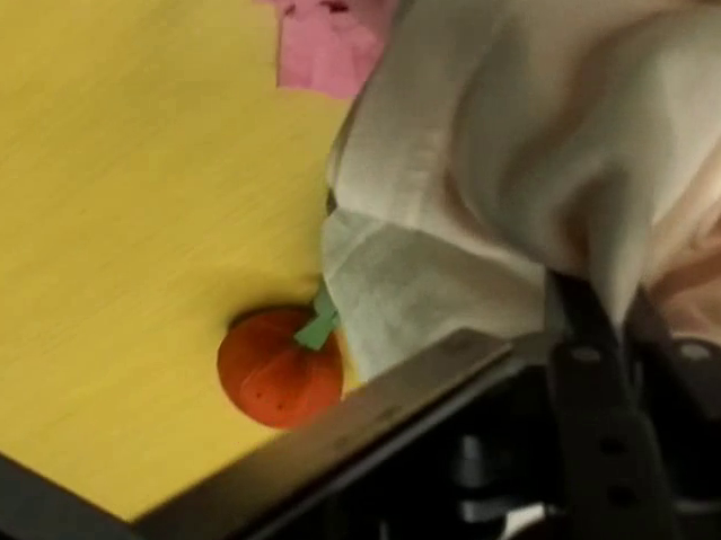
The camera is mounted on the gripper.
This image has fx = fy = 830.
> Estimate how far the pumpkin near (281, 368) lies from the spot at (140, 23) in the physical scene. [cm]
21.7 cm
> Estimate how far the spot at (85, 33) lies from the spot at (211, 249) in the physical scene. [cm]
15.0 cm
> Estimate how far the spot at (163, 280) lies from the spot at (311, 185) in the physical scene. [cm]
12.6 cm
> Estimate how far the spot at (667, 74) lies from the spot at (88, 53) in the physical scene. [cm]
37.0 cm
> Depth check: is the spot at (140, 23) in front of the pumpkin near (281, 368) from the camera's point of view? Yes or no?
yes
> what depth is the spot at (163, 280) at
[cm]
54.9 cm
